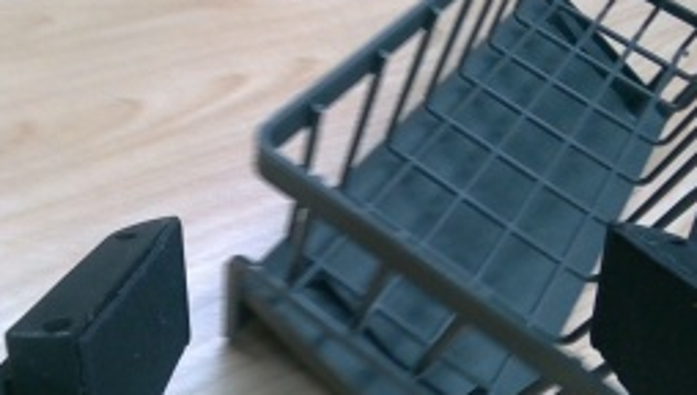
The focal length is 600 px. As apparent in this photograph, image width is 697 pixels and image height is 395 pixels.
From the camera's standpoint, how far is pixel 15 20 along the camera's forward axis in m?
0.270

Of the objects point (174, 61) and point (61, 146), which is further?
point (174, 61)

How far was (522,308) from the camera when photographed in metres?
0.215

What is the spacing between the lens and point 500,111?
274 mm

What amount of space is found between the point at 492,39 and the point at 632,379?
23.5cm

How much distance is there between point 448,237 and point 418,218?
13 mm

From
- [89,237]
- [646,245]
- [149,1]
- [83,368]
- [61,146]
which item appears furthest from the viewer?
[149,1]

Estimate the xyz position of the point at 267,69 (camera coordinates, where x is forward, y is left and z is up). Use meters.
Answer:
(0.286, 0.039, 0.061)

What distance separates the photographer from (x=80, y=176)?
0.750 ft

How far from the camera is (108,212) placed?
0.222m

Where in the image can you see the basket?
[520, 168]

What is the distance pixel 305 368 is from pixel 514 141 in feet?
0.449

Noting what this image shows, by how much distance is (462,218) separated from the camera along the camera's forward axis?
0.762 feet

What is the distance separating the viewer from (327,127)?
272mm

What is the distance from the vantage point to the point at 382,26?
12.77 inches

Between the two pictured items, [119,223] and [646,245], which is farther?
[119,223]

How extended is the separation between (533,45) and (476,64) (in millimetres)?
40

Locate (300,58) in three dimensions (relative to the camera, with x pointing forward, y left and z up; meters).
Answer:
(0.295, 0.024, 0.068)
